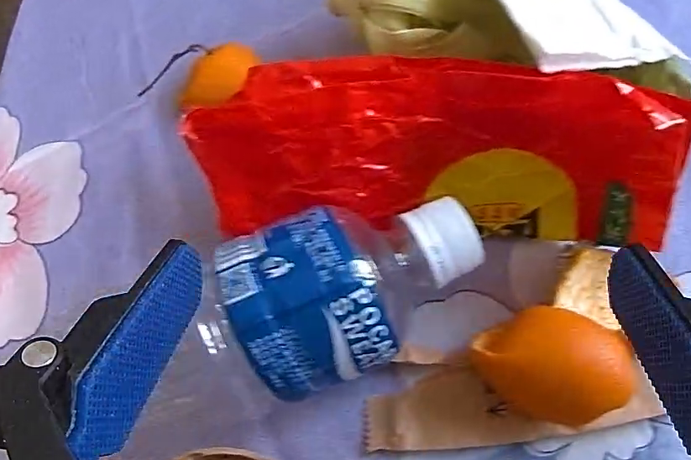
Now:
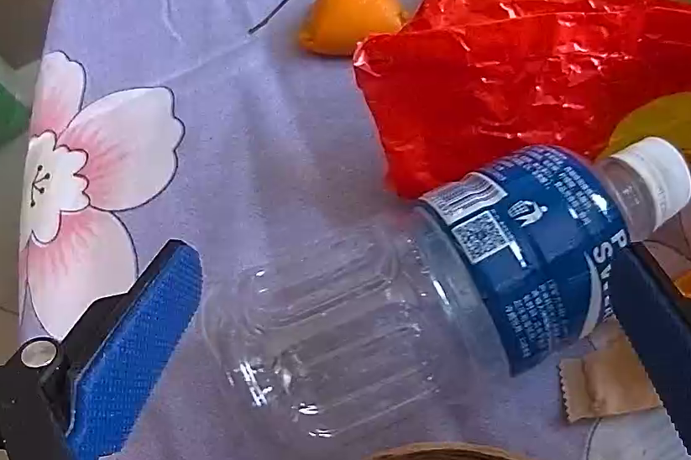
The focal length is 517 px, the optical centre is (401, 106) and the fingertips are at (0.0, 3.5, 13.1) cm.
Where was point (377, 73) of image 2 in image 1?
[201, 139]
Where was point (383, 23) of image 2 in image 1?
[233, 88]
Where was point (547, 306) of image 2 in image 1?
[289, 347]
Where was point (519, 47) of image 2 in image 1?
[314, 115]
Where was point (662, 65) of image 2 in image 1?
[468, 124]
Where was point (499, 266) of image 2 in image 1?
[245, 309]
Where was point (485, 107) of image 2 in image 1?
[292, 168]
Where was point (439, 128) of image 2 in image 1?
[260, 184]
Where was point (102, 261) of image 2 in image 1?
[24, 285]
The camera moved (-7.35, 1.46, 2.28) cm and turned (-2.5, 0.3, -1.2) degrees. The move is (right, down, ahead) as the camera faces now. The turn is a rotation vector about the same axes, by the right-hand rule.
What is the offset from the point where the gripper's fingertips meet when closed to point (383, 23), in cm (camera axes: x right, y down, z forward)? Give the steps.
In image 1: (233, 88)
Lens distortion: small
Without the rotation = (233, 88) rotated by (2.5, -0.3, 1.2) degrees = (230, 62)
Parallax in x = 230 - 383 = -153 px
Pixels from centre = 230 - 401 = -171 px
Depth = (focal length * move right - pixels from centre * move ahead) / parallax = (517 * (-7.35) - (-171) * 2.28) / (-153) = (-3799.95 - (-389.88)) / (-153) = -3410.07 / (-153) = 22.3 cm
Right of the camera = (x - centre x) * depth / focal length = (383 - 401) * 22.3 / 517 = -0.8 cm
Down from the camera = (y - centre y) * depth / focal length = (23 - 106) * 22.3 / 517 = -3.6 cm
Offset = (right, down, depth) - fingertips = (-0.8, -3.6, 22.3) - (0.0, 3.5, 13.1) = (-0.8, -7.1, 9.2) cm
Between the fingers? no
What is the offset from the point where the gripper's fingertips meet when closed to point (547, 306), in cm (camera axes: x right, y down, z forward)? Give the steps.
In image 1: (289, 347)
Lens distortion: too large to triangulate
Depth by eye: about 12.3 cm
Right of the camera: about 3.8 cm
Down from the camera: about 5.2 cm
Offset = (right, down, depth) - fingertips = (3.8, 5.2, 12.3) - (0.0, 3.5, 13.1) = (3.8, 1.7, -0.8) cm
Between the fingers? maybe
